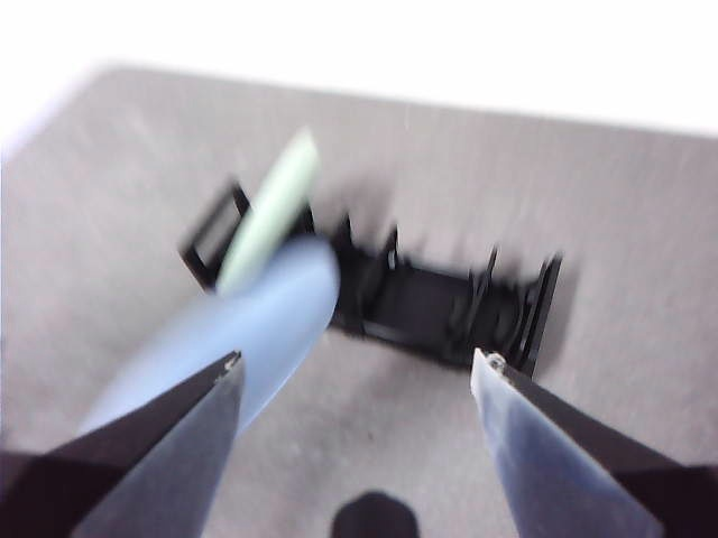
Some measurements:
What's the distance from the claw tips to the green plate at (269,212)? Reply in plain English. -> Distance from the fingertips to the green plate at (269,212): 15.0 in.
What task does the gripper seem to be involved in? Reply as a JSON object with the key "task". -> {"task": "placing flat plate-like items into a black rack"}
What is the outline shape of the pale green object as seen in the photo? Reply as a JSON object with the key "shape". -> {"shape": "elongated oval"}
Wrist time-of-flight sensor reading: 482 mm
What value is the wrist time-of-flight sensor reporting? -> The wrist time-of-flight sensor is reporting 482 mm.
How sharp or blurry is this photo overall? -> The photo is rather soft and blurry, especially around the pale objects on the left.
